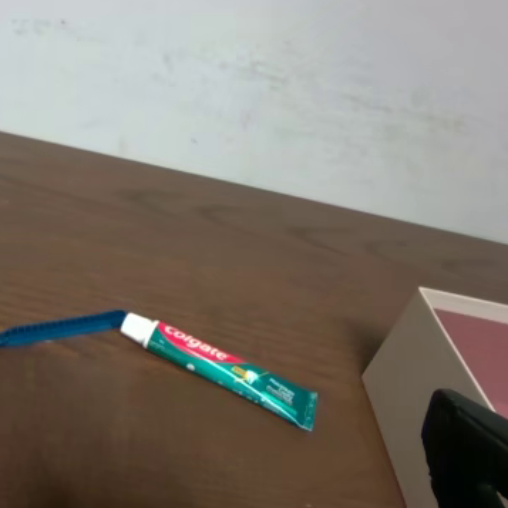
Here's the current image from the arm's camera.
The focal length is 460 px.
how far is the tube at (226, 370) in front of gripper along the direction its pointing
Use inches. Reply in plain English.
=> Moving straight along its axis, the tool tip reaches the level of the tube at (226, 370) after 7.0 inches.
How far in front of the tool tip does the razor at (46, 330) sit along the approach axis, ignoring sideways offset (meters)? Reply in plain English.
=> Projected onto the approach axis, the distance from the fingertips to the razor at (46, 330) comes to 0.196 meters.
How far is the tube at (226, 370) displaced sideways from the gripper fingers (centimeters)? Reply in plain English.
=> The lateral shift required before the jaws line up with the tube at (226, 370) is 2.2 centimeters right.
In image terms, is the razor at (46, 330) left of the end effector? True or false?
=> True
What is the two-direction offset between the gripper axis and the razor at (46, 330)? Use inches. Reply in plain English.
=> To center the razor at (46, 330) on the tool axis, the gripper moves 4.1 inches left and 4.7 inches down.
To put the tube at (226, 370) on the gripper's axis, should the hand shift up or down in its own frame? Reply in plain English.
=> For pointing at the tube at (226, 370), the required vertical shift in gripper coordinates is down.
